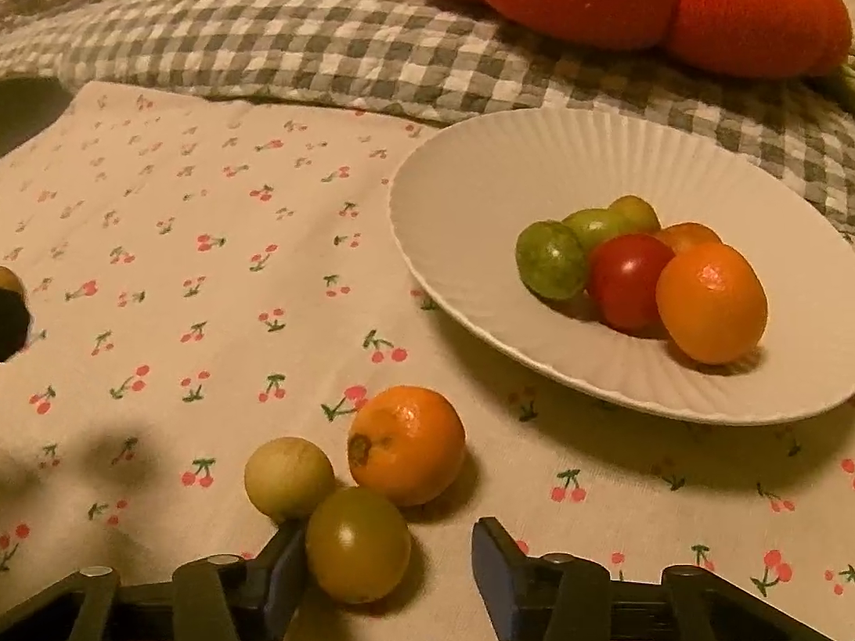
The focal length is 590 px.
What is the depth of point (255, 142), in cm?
34.9
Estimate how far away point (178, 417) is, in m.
0.198
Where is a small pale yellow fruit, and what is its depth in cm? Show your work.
Pixel: (286, 476)
Endpoints: (257, 509), (316, 446)
Apparent size = √((316 − 257)² + (509 − 446)²) = 86 px
True size ≈ 2.4 cm
Depth = focal length × true size / apparent size = 590 × 2.4 / 86 = 16.5 cm
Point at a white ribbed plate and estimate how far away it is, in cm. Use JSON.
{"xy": [492, 176], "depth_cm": 26.0}
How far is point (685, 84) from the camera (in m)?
0.311
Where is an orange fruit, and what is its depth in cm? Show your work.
Pixel: (404, 444)
Endpoints: (406, 387), (406, 506)
Apparent size = 506 − 387 = 119 px
True size ≈ 3.4 cm
Depth = focal length × true size / apparent size = 590 × 3.4 / 119 = 16.9 cm
